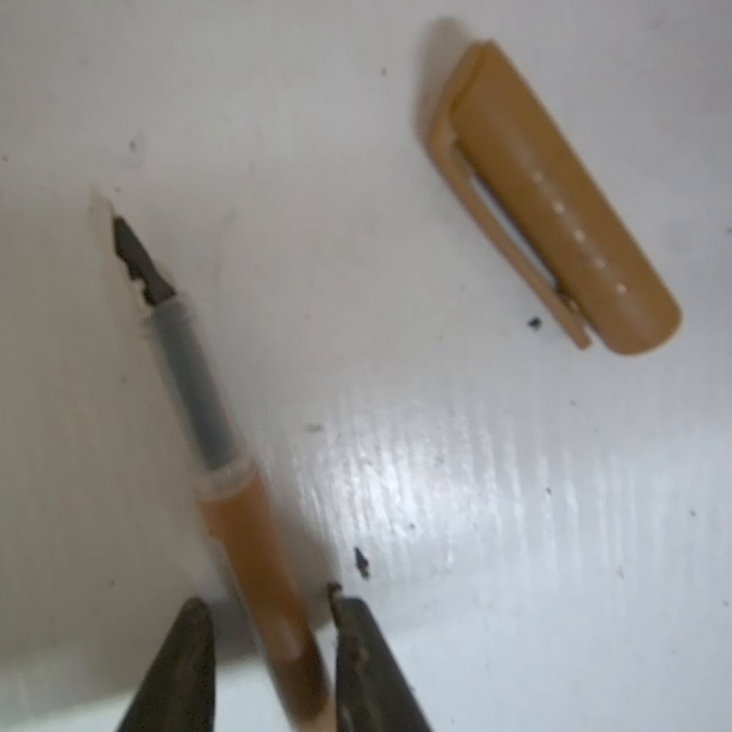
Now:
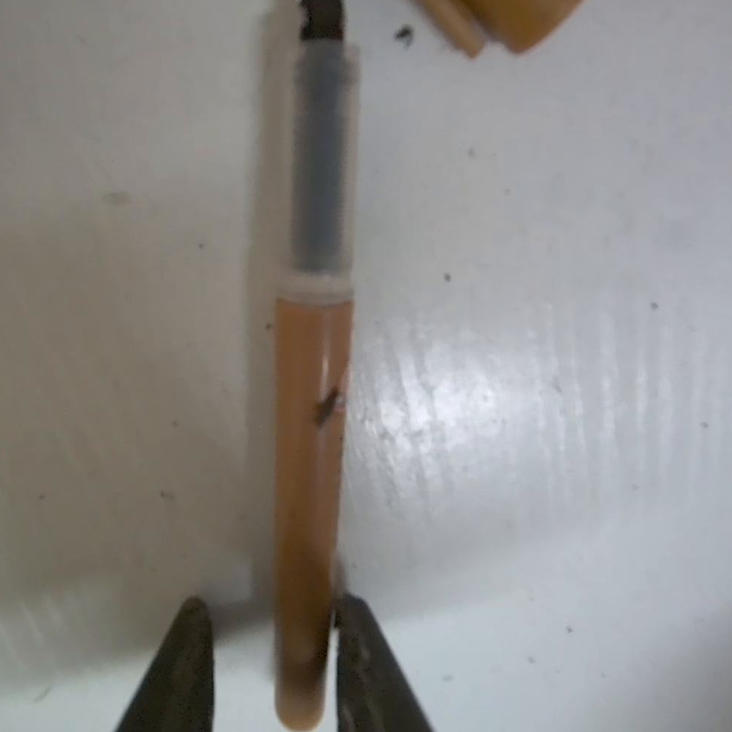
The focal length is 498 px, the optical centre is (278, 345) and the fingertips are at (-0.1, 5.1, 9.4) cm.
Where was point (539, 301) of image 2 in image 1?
[612, 510]
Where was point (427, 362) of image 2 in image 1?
[525, 550]
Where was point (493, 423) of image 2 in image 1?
[569, 598]
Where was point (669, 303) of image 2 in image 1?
[704, 512]
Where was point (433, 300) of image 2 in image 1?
[536, 506]
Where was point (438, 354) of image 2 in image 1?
[534, 545]
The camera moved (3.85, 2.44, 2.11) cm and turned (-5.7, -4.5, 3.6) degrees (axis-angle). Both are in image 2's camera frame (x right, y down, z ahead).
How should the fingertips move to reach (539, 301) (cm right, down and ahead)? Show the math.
Same point in image 1: (612, 510)
Lens distortion: small, but non-square pixels can throw off triangulation
Estimated depth ≈ 8.2 cm
Right of the camera = (x - centre x) × depth / focal length = (539 - 278) × 8.2 / 498 = 4.3 cm
Down from the camera = (y - centre y) × depth / focal length = (301 - 345) × 8.2 / 498 = -0.7 cm
From the fingertips = (right, down, depth) - fingertips = (4.3, -0.7, 8.2) - (-0.1, 5.1, 9.4) = (4.4, -5.8, -1.2) cm
Between the fingers? no
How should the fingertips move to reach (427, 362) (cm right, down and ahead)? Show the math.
Same point in image 1: (525, 550)
Lens distortion: small
Without the rotation = (525, 550) rotated by (5.7, 4.5, -3.6) degrees = (577, 485)
Disparity in x = 577 - 427 = 150 px
Pixels from centre = 577 - 278 = 299 px
Depth = (focal length × move right - pixels from centre × move ahead) / disparity = (498 × 3.85 - 299 × 2.11) / 150 = (1917.3 - 630.89) / 150 = 1286.41 / 150 = 8.6 cm
Right of the camera = (x - centre x) × depth / focal length = (427 - 278) × 8.6 / 498 = 2.6 cm
Down from the camera = (y - centre y) × depth / focal length = (362 - 345) × 8.6 / 498 = 0.3 cm
From the fingertips = (right, down, depth) - fingertips = (2.6, 0.3, 8.6) - (-0.1, 5.1, 9.4) = (2.7, -4.8, -0.8) cm
Between the fingers? no
